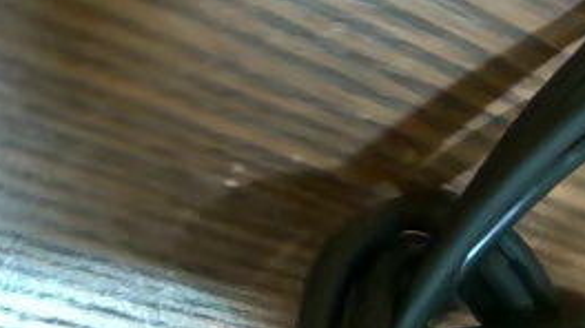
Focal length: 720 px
Work out how far the point at (94, 247) is from the camera's viewpoint. (in mm) around 100 millimetres
Find the distance between the point at (207, 162) and the camera. (in mm) around 98 millimetres
Estimate the distance that separates the point at (475, 176) and the point at (207, 162). (in mm) around 36 millimetres
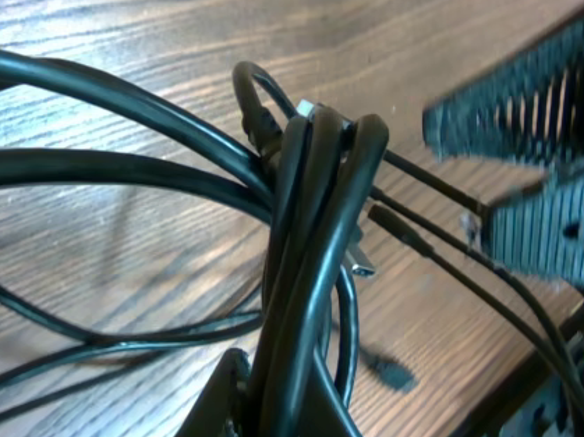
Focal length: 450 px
Work out how far the point at (117, 305) is from the camera's viewpoint. (in mm) around 213 millimetres
Find the distance between the point at (374, 281) and the camera. (in mm) around 294 millimetres
Estimate the distance that separates the point at (374, 281) and the point at (487, 315). (in mm) around 115 millimetres
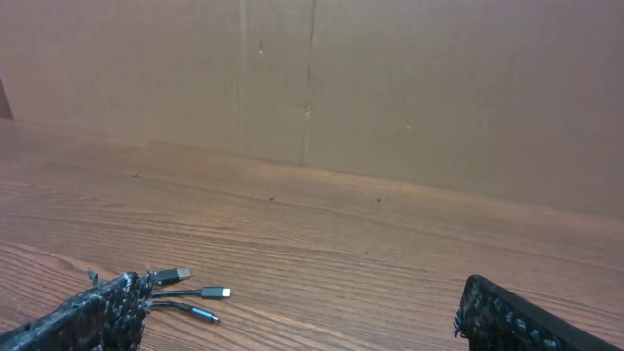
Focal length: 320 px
Work out how far the point at (121, 172) is from the camera's viewpoint. (in mm) around 595 millimetres
Find the distance between the point at (603, 91) and the camera. (in mm) around 486 millimetres
Estimate the distance that separates the point at (416, 41) and the point at (96, 275). (in mm) around 565 millimetres
